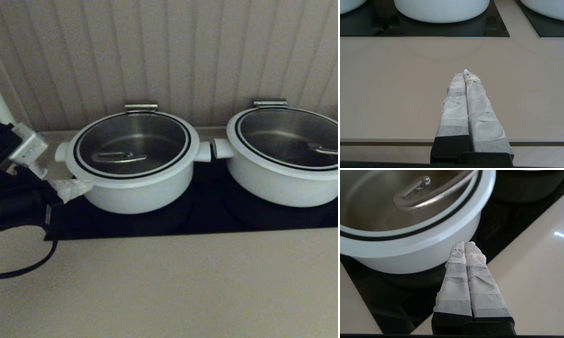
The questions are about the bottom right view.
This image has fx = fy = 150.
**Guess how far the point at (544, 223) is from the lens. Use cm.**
35.9

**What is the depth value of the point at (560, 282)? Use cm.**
29.5

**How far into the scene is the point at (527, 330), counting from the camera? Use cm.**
25.9

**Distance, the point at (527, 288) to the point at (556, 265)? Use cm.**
8.7

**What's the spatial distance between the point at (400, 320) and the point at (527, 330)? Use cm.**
22.4

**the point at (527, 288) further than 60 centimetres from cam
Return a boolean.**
false

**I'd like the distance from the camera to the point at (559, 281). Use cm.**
29.6

